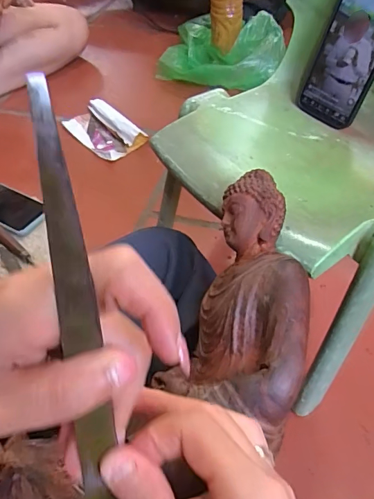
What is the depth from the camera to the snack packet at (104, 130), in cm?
93.3
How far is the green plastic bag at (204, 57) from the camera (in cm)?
107.7
